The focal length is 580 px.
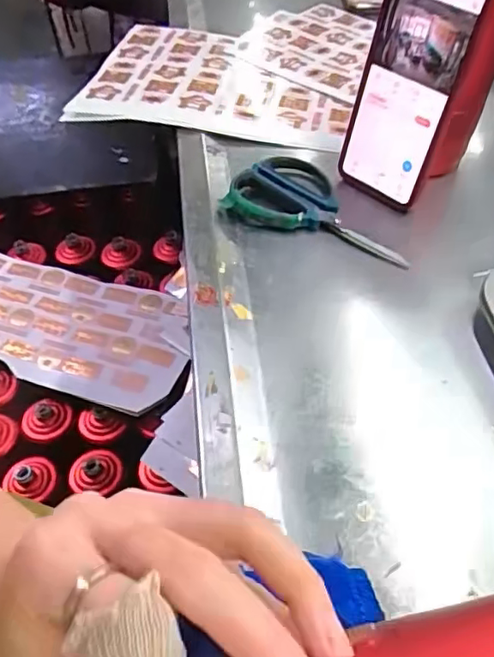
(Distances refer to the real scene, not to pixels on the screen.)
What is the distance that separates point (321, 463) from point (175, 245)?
32.96 inches

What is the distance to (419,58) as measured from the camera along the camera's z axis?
1.494 feet

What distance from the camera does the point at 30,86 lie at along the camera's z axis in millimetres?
1393

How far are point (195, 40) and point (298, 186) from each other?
29.9 centimetres

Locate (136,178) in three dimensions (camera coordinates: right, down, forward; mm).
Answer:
(-231, -313, 1244)

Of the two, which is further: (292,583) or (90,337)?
(90,337)

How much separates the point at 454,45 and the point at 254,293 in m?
0.230

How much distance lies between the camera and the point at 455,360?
1.258 ft

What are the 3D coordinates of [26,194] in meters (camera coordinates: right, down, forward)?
(-0.445, -0.269, 1.195)

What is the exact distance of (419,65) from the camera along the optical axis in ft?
1.502

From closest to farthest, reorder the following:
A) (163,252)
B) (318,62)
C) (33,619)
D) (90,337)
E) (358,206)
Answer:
(33,619), (358,206), (318,62), (90,337), (163,252)

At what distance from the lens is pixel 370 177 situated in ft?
1.680

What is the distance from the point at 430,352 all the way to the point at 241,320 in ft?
0.441

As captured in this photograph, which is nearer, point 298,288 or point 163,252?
point 298,288

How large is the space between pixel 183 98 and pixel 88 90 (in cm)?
10.0

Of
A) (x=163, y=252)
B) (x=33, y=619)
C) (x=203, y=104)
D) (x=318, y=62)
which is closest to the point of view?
(x=33, y=619)

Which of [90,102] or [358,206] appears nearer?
[358,206]

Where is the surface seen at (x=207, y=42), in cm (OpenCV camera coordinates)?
(-4.5, -33.2, 70.2)

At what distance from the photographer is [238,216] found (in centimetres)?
48.9

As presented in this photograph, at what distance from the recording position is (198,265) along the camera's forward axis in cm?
44.1

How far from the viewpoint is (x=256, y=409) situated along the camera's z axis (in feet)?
1.189

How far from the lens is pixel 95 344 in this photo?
0.936 m

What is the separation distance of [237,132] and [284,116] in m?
0.064
